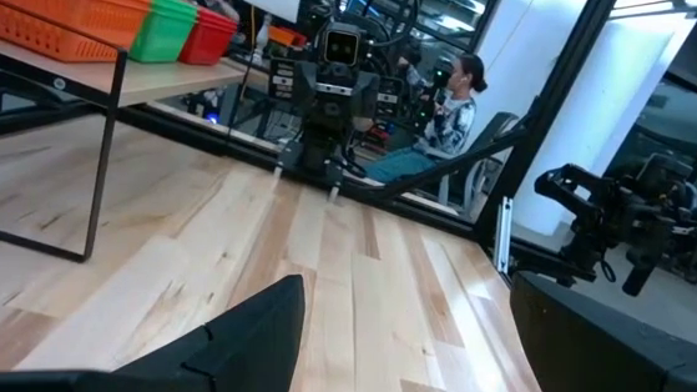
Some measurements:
> Lateral offset direction of the orange basket at (x=107, y=15) relative to the TCP: left or right?
Should be left.
> How far must I push the gripper forward so the fingertips line up with the orange basket at (x=107, y=15)?
About 0.276 metres, forward only.
